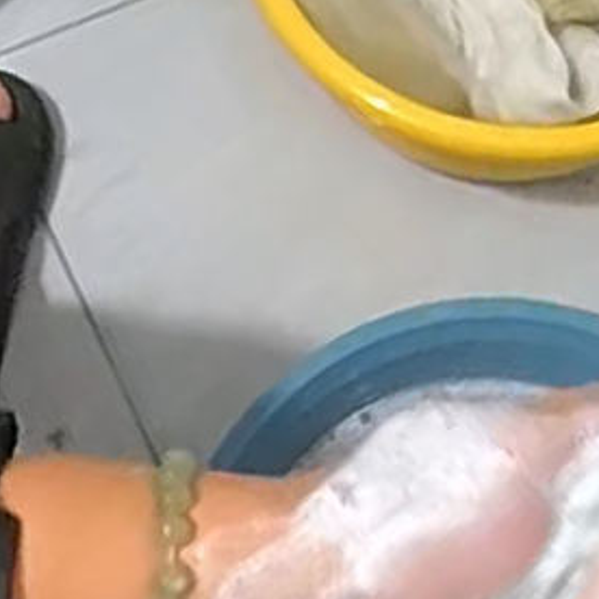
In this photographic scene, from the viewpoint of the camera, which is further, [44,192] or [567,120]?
[44,192]

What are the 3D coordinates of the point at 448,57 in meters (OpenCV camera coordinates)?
(0.093, -0.151, 0.763)

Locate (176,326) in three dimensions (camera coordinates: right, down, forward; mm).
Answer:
(-79, 18, 801)

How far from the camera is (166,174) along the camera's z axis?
84.5cm

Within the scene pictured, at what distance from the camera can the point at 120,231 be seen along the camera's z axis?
83.0 centimetres

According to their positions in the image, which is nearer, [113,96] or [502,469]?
[502,469]

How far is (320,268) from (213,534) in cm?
53.6

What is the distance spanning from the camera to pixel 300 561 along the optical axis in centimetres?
27.5

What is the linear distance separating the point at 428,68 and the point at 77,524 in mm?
554

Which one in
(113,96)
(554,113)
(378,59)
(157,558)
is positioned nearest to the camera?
(157,558)

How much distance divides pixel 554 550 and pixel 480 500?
3.0 centimetres

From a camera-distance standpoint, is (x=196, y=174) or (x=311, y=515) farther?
(x=196, y=174)

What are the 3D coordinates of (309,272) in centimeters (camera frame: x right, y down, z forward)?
(0.7, -1.8, 80.5)

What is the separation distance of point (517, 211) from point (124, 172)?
27.0 cm

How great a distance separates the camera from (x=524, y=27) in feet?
2.344

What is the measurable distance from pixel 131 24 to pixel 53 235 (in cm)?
17.7

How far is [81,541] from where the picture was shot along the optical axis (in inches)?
10.73

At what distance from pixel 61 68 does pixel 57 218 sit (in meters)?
0.121

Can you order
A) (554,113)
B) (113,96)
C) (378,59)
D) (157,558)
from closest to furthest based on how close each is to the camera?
(157,558), (554,113), (378,59), (113,96)

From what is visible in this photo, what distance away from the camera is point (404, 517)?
27.4 cm

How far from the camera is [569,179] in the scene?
84.4cm

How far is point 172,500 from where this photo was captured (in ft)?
0.914

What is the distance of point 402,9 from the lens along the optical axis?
2.501 ft
